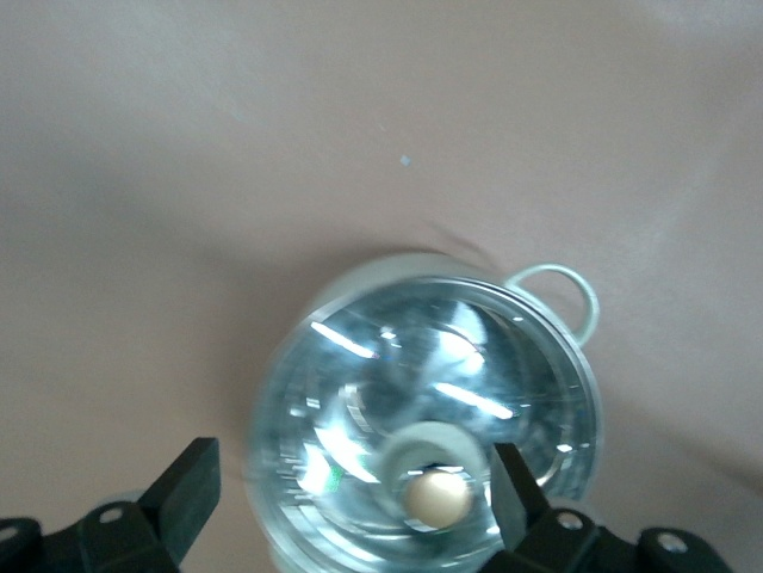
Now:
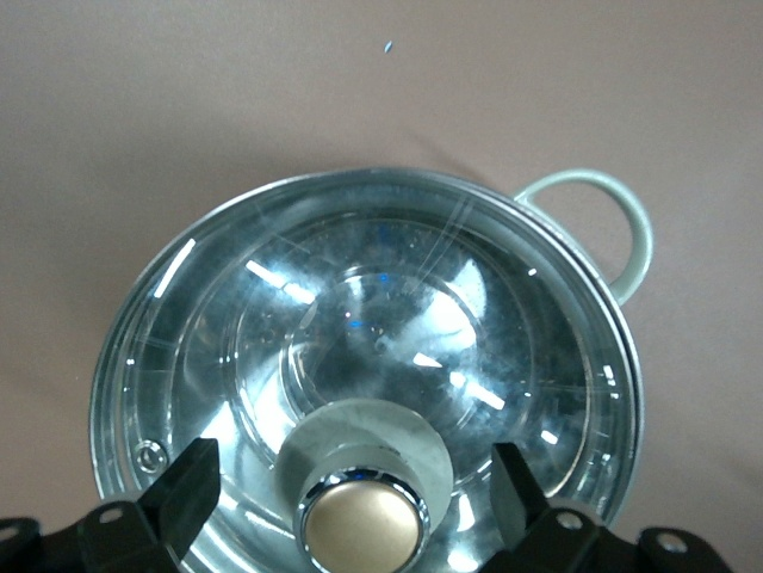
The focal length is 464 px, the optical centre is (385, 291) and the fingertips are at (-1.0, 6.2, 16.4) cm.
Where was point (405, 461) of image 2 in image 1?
[454, 459]
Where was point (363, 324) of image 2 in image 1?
[401, 365]
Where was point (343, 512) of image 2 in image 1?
[423, 492]
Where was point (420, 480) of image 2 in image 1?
[467, 468]
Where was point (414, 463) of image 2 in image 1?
[458, 461]
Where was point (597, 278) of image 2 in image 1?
[563, 333]
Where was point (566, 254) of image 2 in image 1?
[542, 320]
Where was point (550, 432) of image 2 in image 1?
[540, 432]
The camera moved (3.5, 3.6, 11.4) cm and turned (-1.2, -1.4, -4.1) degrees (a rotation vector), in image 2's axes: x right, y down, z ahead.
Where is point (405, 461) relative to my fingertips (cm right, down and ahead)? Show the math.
Same point in image 1: (454, 459)
Lens distortion: small
With the camera's turn undone = (454, 459) rotated by (1.2, 1.4, 4.1) degrees = (453, 454)
Shift in x = 453 - 405 = 48 px
Pixels from centre = 453 - 385 = 68 px
Depth = (focal length * move right - pixels from centre * move ahead) / shift = (464 * 3.5 - 68 * 11.4) / 48 = (1624 - 775.2) / 48 = 848.8 / 48 = 17.7 cm
Right of the camera = (x - centre x) * depth / focal length = (405 - 385) * 17.7 / 464 = 0.8 cm
Down from the camera = (y - centre y) * depth / focal length = (461 - 291) * 17.7 / 464 = 6.5 cm
Offset = (right, down, depth) - fingertips = (0.8, 6.5, 17.7) - (-1.0, 6.2, 16.4) = (1.8, 0.3, 1.3) cm
Between the fingers? maybe
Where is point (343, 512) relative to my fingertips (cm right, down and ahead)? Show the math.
Same point in image 1: (423, 492)
Lens distortion: small
With the camera's turn undone = (423, 492) rotated by (1.2, 1.4, 4.1) degrees = (420, 484)
Shift in x = 420 - 343 = 77 px
Pixels from centre = 420 - 385 = 35 px
Depth = (focal length * move right - pixels from centre * move ahead) / shift = (464 * 3.5 - 35 * 11.4) / 77 = (1624 - 399) / 77 = 1225 / 77 = 15.9 cm
Right of the camera = (x - centre x) * depth / focal length = (343 - 385) * 15.9 / 464 = -1.4 cm
Down from the camera = (y - centre y) * depth / focal length = (512 - 291) * 15.9 / 464 = 7.6 cm
Offset = (right, down, depth) - fingertips = (-1.4, 7.6, 15.9) - (-1.0, 6.2, 16.4) = (-0.4, 1.4, -0.5) cm
Between the fingers? maybe
